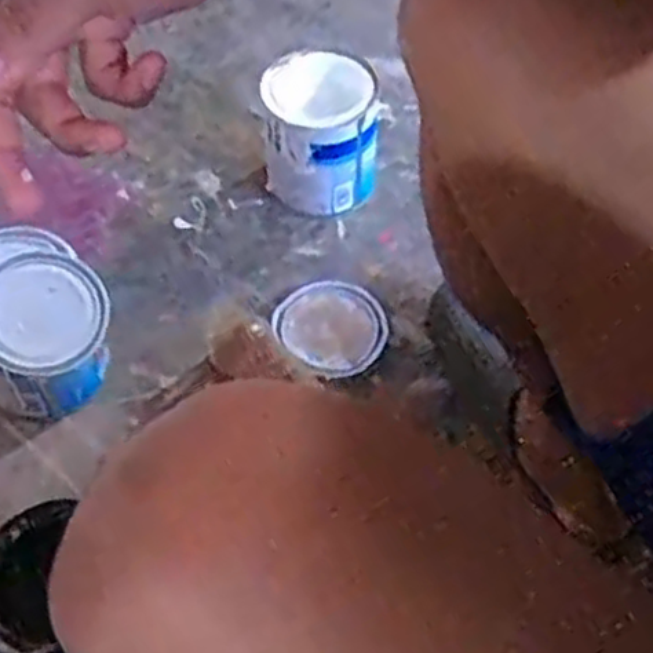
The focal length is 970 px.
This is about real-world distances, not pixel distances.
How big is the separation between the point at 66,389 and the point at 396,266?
1.073 feet

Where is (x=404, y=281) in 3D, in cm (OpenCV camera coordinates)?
(7.4, -4.3, 92.5)

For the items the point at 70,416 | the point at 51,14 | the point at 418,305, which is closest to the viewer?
the point at 51,14

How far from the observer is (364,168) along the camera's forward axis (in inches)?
37.55

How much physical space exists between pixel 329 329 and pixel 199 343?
120 millimetres

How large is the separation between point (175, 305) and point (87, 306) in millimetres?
161

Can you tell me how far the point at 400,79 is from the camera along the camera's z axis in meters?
1.066

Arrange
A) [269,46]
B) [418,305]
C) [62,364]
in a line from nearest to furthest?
[62,364], [418,305], [269,46]

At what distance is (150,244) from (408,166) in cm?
27.9

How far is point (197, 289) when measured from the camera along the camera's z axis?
35.95 inches

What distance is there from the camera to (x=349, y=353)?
867mm

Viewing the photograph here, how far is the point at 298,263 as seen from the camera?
36.66 inches

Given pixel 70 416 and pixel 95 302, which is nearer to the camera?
pixel 95 302

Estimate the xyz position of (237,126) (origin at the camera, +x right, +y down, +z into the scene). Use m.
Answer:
(-0.094, -0.213, 1.029)

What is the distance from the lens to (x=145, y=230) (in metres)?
0.956

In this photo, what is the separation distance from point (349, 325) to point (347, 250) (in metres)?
0.092

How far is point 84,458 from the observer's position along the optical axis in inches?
32.34

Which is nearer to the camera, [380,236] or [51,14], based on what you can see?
[51,14]

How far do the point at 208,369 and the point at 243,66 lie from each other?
14.74 inches

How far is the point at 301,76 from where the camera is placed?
914 millimetres

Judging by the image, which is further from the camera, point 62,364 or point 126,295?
point 126,295

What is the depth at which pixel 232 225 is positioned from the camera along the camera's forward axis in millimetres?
954

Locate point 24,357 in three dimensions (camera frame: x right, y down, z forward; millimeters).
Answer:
(-224, 23, 720)
